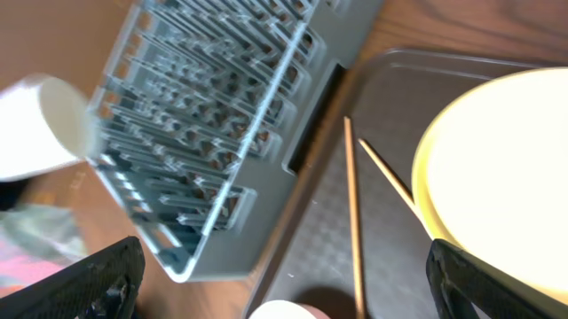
Quick one: lateral offset from the jaws to the wooden chopstick near 350,143, in cm? Reply in plain English. Around 7.9 cm to the right.
Camera distance of the wooden chopstick near 350,143, in cm? Reply in plain English. Estimated at 33.9 cm.
